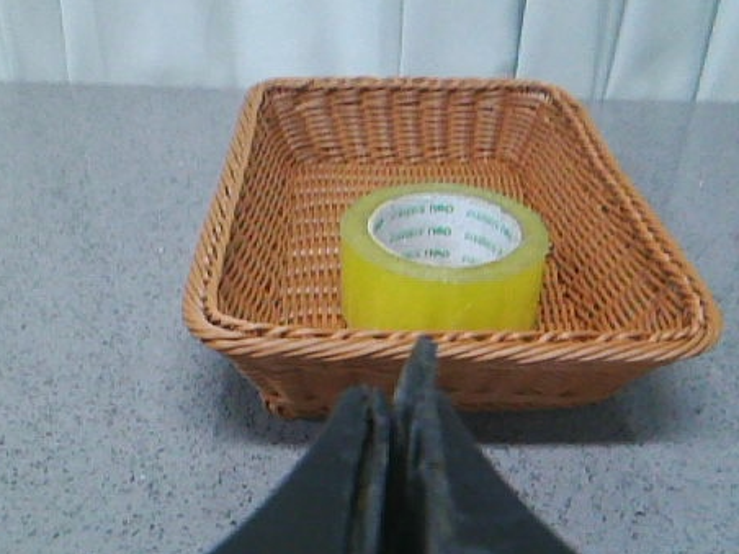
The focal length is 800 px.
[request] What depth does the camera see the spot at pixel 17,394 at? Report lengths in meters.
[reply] 0.399 meters.
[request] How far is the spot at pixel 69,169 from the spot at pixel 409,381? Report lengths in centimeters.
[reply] 55.8 centimeters.
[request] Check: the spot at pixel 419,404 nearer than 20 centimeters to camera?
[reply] Yes.
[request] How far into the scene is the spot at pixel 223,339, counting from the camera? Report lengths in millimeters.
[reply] 330 millimeters.
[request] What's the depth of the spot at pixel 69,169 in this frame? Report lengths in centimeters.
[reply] 62.0 centimeters.
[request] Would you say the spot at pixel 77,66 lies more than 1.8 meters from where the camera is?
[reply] No.
